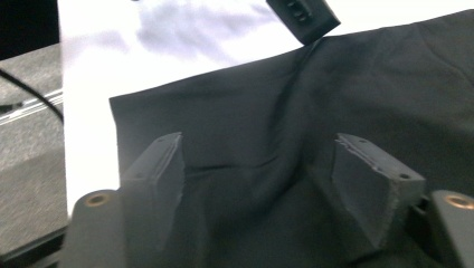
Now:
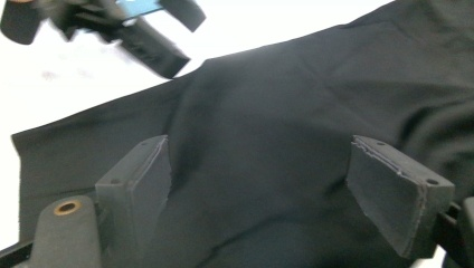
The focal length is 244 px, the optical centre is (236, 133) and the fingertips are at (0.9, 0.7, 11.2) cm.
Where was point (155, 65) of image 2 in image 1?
[299, 28]
